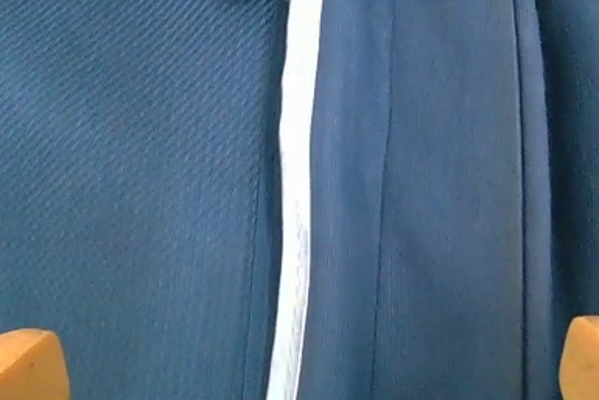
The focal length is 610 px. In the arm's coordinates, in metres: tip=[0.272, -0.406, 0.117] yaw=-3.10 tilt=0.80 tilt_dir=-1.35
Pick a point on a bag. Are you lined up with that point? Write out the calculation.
Bag: pixel (285, 84)
Going straight down, the gripper lands at: (336, 345)
Error right in the picture ≈ -0.010 m
Error up in the picture ≈ 0.055 m
Picture right, in the arm's axes = (cos(yaw), sin(yaw)) = (cos(-3.10), sin(-3.10)) = (-0.999, -0.042)
Picture up, in the arm's axes = (-sin(yaw), cos(yaw)) = (0.042, -0.999)
Move = error right · picture right + error up · picture up = -0.010 · (-0.999, -0.042) + 0.055 · (0.042, -0.999) = (0.012, -0.055) m
Goal = tip + move = (0.272, -0.406) + (0.012, -0.055) = (0.284, -0.461) m
Length of the move = √(0.012² + (-0.055)²) = 0.056 m
Lined up (within 0.02 m)? 0.056 ≥ 0.02, so no
